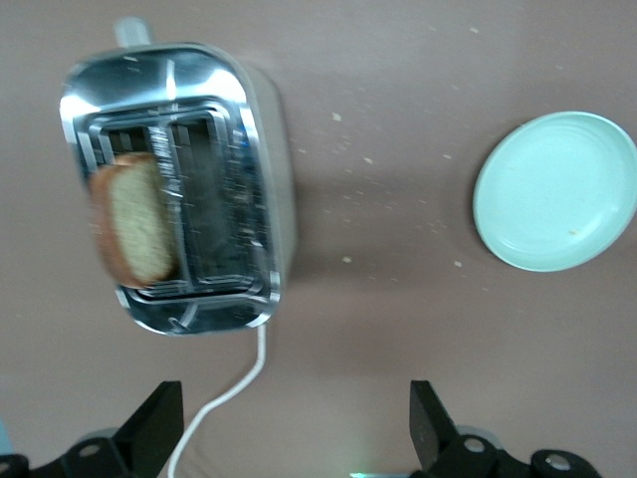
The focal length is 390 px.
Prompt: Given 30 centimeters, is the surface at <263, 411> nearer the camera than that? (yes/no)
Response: no

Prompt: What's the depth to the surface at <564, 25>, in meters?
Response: Approximately 0.430 meters.

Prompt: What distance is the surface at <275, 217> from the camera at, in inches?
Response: Around 13.4 inches.

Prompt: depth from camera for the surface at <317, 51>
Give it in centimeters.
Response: Its depth is about 44.4 centimeters.

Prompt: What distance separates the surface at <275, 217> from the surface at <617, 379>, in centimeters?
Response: Around 59.6 centimeters, point to point.

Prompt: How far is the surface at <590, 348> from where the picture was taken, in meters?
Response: It's 0.567 meters away.

